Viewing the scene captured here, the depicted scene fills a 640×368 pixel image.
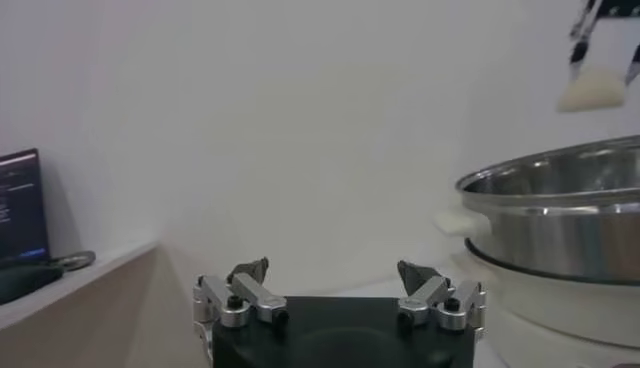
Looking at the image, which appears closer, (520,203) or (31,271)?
(520,203)

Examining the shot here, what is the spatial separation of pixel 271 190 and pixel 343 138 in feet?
0.59

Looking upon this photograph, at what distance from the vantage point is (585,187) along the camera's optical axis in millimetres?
462

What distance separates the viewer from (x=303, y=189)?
66.9 centimetres

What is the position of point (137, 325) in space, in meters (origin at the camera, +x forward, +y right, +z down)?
(0.722, -0.403, 0.300)

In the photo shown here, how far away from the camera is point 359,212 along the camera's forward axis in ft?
2.20

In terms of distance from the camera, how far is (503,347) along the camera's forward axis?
375 mm

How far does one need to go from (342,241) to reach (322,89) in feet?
1.00

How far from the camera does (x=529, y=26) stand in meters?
0.61

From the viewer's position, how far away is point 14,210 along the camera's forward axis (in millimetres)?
673

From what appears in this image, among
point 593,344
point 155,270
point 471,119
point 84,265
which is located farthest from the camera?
point 155,270

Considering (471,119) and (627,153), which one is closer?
(627,153)

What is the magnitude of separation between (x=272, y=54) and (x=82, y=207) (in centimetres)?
51.6

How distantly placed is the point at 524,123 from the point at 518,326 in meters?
0.44

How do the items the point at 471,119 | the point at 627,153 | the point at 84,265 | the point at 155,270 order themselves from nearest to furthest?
the point at 627,153 < the point at 84,265 < the point at 471,119 < the point at 155,270

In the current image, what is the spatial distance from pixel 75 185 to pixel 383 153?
0.65m

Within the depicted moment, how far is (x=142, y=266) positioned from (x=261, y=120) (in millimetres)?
404

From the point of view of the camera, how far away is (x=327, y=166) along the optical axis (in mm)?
661

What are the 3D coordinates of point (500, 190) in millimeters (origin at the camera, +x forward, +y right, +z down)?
(473, 260, 2)

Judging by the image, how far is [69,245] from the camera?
0.71 m

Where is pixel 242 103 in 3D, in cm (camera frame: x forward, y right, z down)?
(65.5, -15.4, -17.0)

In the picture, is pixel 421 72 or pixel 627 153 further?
pixel 421 72

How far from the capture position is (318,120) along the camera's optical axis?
2.136ft
